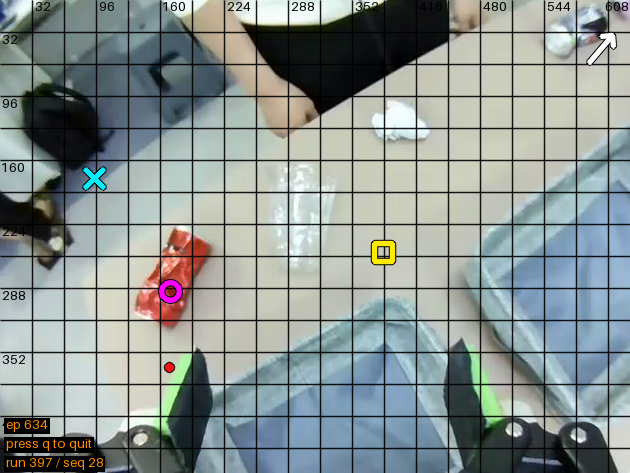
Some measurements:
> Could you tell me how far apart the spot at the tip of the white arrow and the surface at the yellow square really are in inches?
21
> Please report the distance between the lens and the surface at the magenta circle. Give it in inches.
20
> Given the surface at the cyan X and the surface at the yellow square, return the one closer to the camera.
surface at the yellow square
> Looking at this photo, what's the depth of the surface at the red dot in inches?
20
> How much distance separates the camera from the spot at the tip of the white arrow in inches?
20
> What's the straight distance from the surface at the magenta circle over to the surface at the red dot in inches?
4
